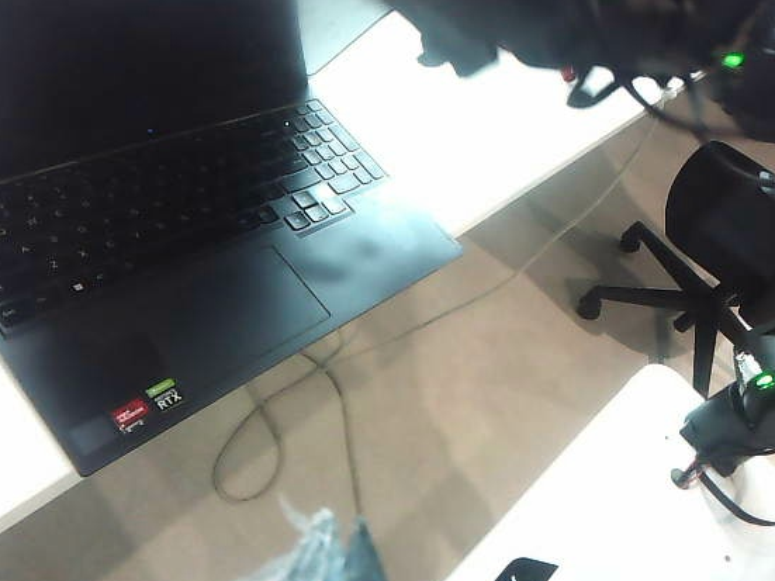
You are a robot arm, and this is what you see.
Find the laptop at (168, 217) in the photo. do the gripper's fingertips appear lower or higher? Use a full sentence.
In the photo, the gripper's fingertips appear lower than the laptop at (168, 217).
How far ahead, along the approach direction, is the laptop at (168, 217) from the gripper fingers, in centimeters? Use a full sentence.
Ignoring sideways offset, the laptop at (168, 217) is ahead of the fingertips along the gripper's pointing direction by 37.7 cm.
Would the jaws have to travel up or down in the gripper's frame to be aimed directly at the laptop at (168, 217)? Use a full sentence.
To aim directly at the laptop at (168, 217), the end effector must shift, in its own frame, down.
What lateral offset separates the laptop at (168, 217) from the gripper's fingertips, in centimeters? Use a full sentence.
The side-to-side move that centers the gripper on the laptop at (168, 217) is 17.3 cm to the left.
